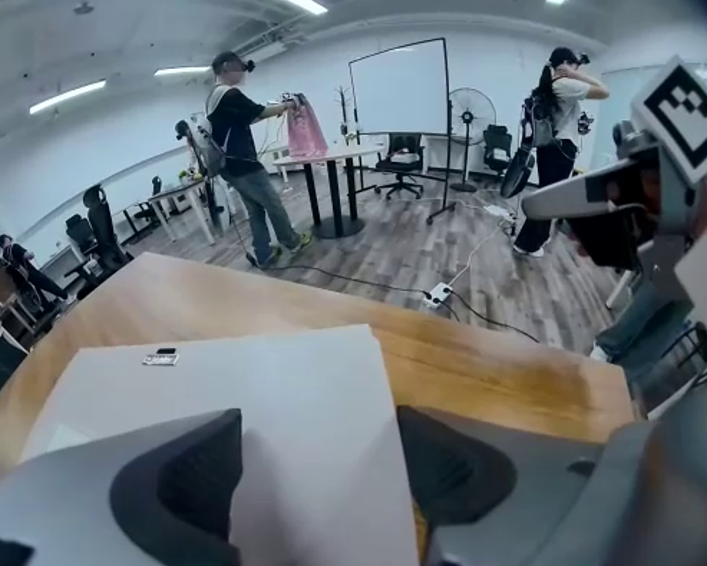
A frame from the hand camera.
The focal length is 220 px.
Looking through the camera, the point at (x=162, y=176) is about 11 feet away.
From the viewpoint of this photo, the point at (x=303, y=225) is 8 feet away.
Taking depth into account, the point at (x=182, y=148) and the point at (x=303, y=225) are 15 feet apart.
